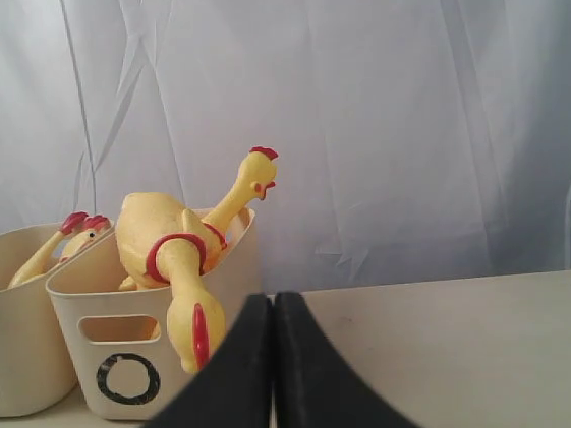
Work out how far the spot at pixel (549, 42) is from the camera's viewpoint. 694 mm
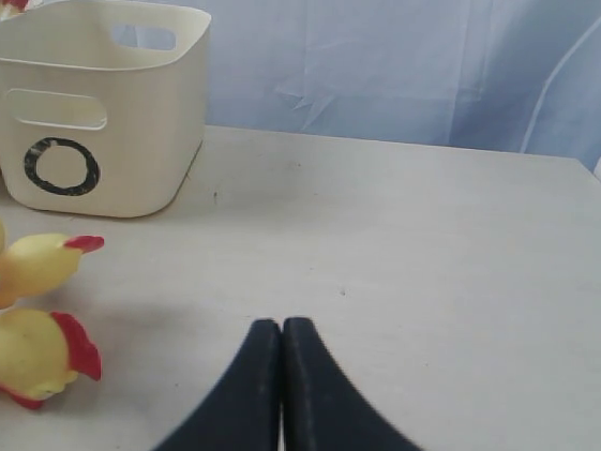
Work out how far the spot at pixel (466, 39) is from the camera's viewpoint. 722 mm
